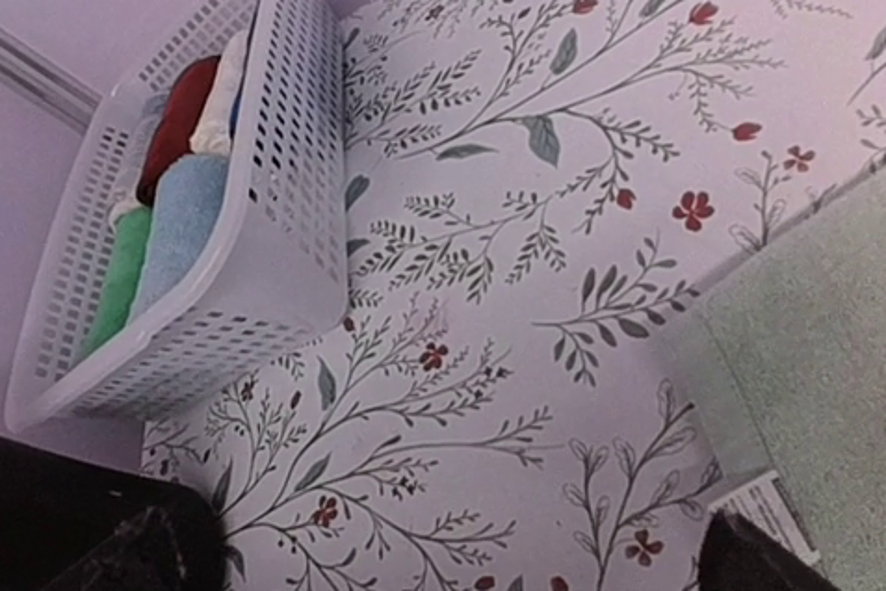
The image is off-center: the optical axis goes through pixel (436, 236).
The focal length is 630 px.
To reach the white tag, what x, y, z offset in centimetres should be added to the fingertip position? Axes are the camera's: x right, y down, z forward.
(9.9, 2.9, 7.2)

